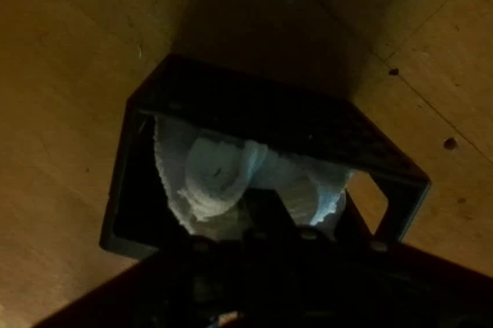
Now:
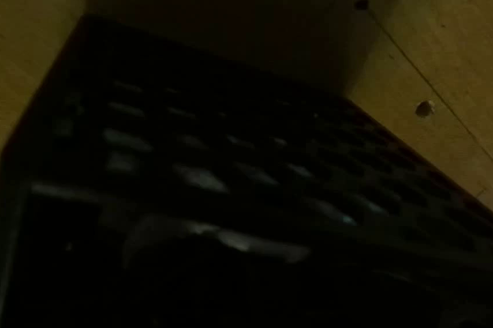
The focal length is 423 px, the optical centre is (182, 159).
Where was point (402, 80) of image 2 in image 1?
[429, 122]
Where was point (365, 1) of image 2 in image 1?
[396, 70]
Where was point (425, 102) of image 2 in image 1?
[450, 139]
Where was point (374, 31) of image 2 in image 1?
[404, 89]
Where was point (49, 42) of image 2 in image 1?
hidden
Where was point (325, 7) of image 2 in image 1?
[367, 73]
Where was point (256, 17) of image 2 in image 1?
[319, 80]
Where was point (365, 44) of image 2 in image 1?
[399, 97]
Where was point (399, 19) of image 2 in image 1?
[422, 81]
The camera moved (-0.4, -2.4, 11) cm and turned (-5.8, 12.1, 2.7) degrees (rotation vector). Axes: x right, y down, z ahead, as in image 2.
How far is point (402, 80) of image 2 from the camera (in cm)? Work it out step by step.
Match in image 1: (429, 122)
Lens distortion: small
With the camera's turn undone = (429, 122) rotated by (5.8, -12.1, -2.7) degrees = (321, 75)
Shift in x = 321 − 402 = -81 px
Pixels from centre = 321 − 182 = 139 px
Depth = (focal length × move right − pixels from centre × move ahead) ÷ shift = (423 × (-0.4) − 139 × 11) ÷ (-81) = (-169.2 − 1529) ÷ (-81) = -1698.2 ÷ (-81) = 21.0 cm
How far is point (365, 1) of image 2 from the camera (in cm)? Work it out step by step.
Match in image 1: (396, 70)
Lens distortion: small
With the camera's turn undone = (396, 70) rotated by (5.8, -12.1, -2.7) degrees = (292, 25)
Shift in x = 292 − 365 = -73 px
Pixels from centre = 292 − 182 = 110 px
Depth = (focal length × move right − pixels from centre × move ahead) ÷ shift = (423 × (-0.4) − 110 × 11) ÷ (-73) = (-169.2 − 1210) ÷ (-73) = -1379.2 ÷ (-73) = 18.9 cm
